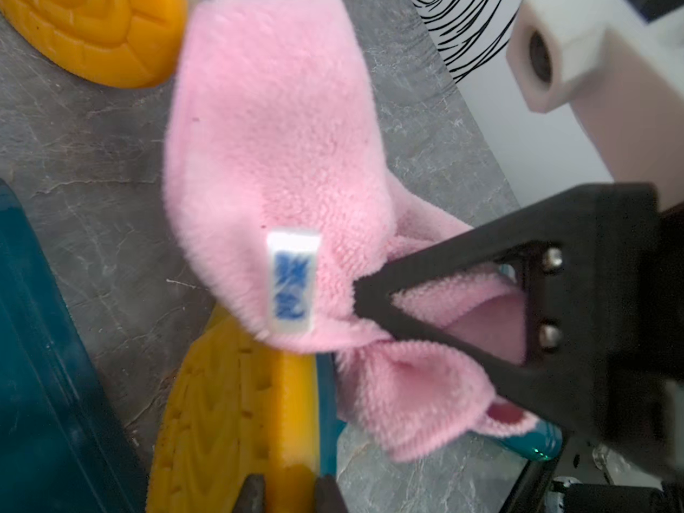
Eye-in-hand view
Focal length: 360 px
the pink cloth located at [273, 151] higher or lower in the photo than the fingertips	higher
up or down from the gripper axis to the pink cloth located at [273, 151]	up
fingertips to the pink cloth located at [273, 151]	9 cm
